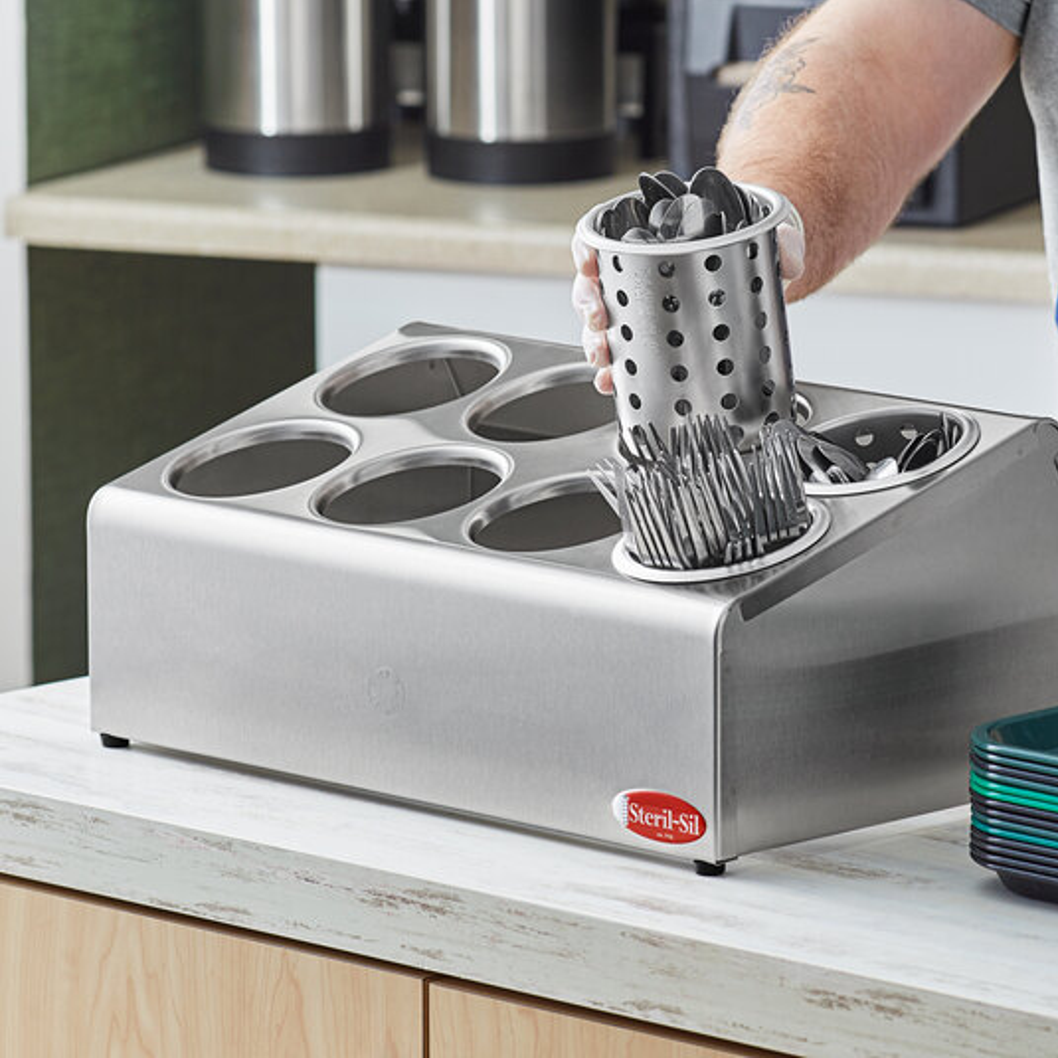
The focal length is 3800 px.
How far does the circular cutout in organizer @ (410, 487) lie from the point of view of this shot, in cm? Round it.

Looks like 226 cm.

